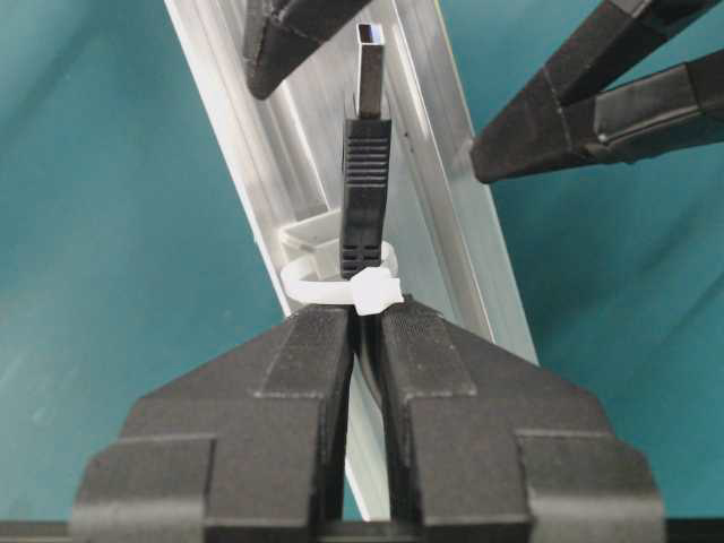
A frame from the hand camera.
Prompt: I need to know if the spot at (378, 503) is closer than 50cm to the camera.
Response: yes

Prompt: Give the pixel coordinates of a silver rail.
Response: (244, 137)

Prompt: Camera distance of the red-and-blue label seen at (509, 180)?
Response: not visible

